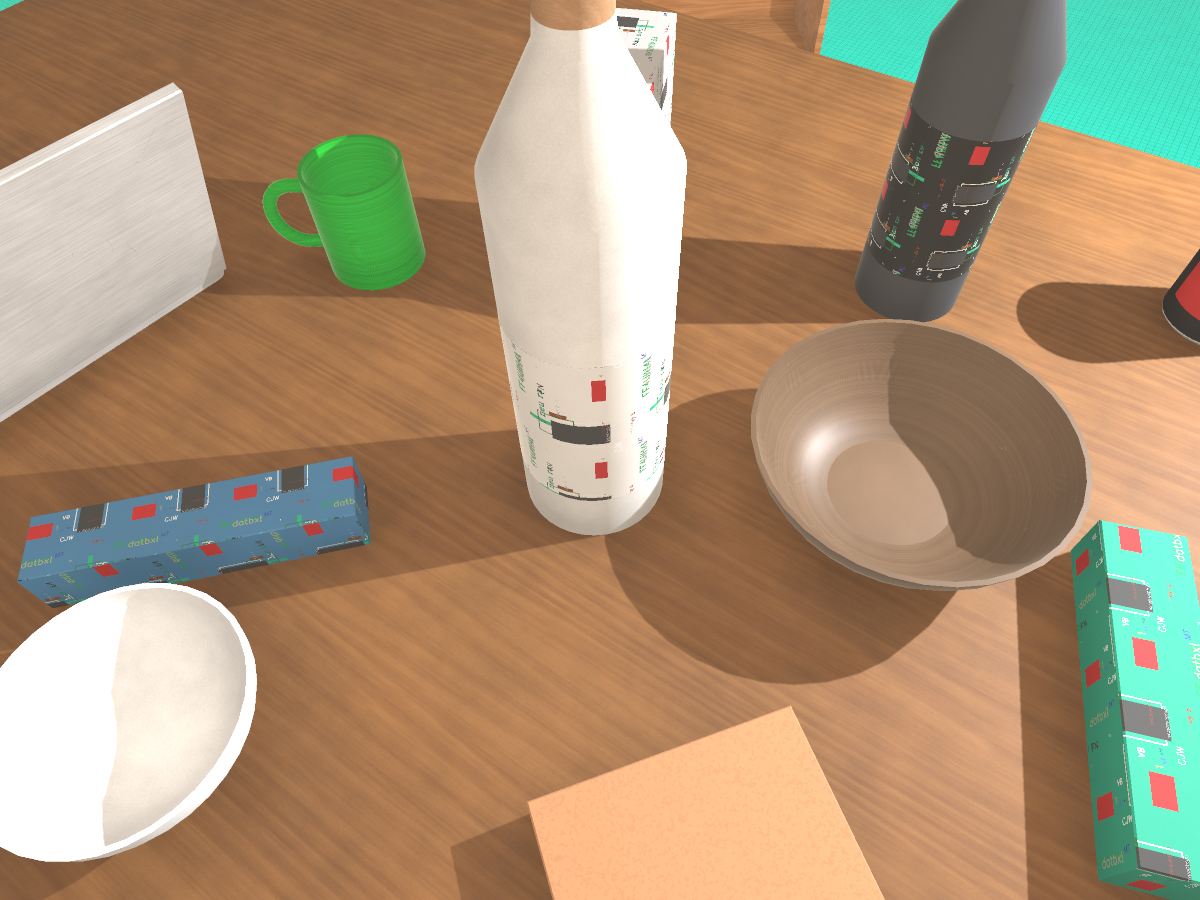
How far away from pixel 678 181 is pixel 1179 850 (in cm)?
36.3

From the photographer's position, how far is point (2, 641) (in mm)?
465

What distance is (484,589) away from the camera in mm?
478

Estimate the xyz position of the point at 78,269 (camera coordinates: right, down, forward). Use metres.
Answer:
(-0.328, -0.114, 0.509)

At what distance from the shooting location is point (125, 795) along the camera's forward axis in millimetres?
410

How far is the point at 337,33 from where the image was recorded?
860mm

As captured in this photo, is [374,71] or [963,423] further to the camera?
[374,71]

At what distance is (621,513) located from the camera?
48.3cm

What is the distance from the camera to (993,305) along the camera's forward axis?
60.6 centimetres

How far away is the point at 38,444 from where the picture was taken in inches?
21.57

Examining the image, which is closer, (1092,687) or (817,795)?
(817,795)

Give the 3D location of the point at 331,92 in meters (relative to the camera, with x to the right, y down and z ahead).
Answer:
(-0.264, -0.351, 0.794)

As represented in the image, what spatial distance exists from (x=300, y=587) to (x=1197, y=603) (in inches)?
19.50

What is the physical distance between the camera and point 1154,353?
57.5 centimetres

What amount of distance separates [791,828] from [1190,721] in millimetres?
201

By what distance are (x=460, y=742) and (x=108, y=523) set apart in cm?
24.2

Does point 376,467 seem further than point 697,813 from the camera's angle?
Yes
